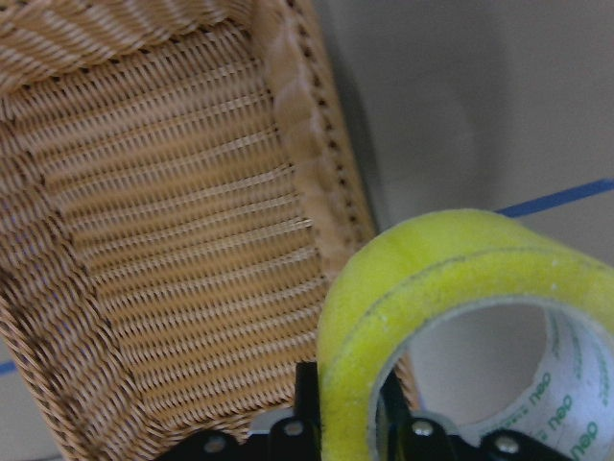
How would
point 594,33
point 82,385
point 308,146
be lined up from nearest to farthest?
point 308,146 < point 594,33 < point 82,385

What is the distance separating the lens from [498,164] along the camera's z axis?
12.07 inches

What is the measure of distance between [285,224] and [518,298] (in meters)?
0.21

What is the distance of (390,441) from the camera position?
0.12 meters

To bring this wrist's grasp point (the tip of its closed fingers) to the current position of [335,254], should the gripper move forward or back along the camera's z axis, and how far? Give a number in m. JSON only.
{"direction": "forward", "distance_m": 0.124}

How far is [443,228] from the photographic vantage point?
0.14m

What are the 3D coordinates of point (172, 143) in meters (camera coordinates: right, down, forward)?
(-0.092, -0.060, 0.299)

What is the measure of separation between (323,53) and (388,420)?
0.18m

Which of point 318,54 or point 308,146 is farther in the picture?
point 308,146

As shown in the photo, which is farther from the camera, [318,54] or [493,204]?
[493,204]

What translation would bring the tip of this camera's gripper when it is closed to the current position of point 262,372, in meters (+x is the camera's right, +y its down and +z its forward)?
(-0.049, 0.052, 0.187)

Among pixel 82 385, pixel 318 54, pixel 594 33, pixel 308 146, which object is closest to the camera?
pixel 318 54

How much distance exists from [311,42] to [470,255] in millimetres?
162

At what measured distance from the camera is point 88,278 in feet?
1.09

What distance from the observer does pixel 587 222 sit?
1.041 feet

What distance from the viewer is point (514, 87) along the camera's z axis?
0.29m

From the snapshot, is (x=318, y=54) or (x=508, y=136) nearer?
(x=318, y=54)

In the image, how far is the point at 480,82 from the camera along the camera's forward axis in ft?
0.96

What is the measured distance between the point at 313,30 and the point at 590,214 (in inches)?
9.22

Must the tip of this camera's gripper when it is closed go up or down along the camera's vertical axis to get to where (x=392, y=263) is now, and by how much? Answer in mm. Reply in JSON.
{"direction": "up", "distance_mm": 48}

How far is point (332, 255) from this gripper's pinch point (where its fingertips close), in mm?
138

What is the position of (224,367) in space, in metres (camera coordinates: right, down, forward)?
(-0.066, 0.105, 0.347)

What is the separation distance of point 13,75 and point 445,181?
28.6 centimetres

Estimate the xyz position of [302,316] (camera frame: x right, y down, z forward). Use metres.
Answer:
(-0.005, 0.063, 0.333)

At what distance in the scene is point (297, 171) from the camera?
29.3 cm

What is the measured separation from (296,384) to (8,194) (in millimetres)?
257

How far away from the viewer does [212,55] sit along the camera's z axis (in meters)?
0.28
